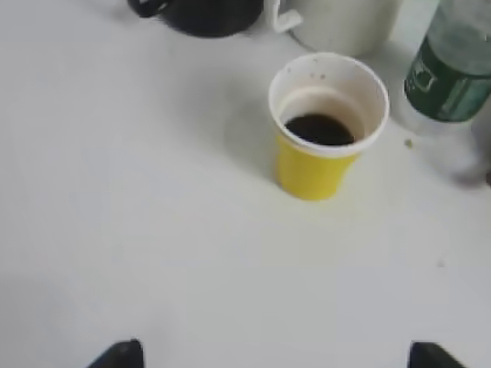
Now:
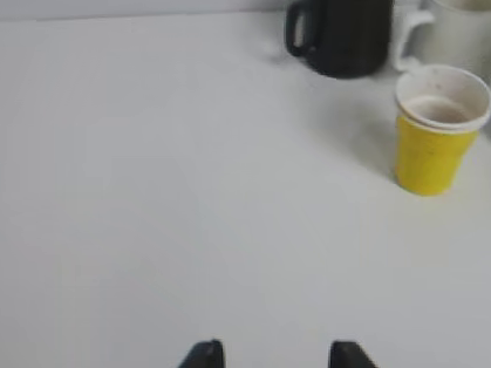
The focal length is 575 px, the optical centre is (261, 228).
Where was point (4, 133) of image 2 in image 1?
out of view
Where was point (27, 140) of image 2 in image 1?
out of view
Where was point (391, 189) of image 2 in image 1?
[276, 203]
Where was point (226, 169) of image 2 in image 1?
[67, 196]
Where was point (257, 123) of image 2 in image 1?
[102, 119]
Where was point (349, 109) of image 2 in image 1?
[219, 85]
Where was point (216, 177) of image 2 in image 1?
[54, 211]
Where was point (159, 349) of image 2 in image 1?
out of view
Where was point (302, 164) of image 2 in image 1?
[166, 178]
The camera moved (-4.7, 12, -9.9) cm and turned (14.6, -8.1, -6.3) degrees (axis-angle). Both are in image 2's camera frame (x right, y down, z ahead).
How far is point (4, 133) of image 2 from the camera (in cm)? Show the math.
Match in image 1: out of view, so can't triangulate
Depth by eye: about 52.6 cm
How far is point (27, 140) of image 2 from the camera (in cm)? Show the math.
Match in image 1: out of view, so can't triangulate
Depth by eye: about 52.1 cm
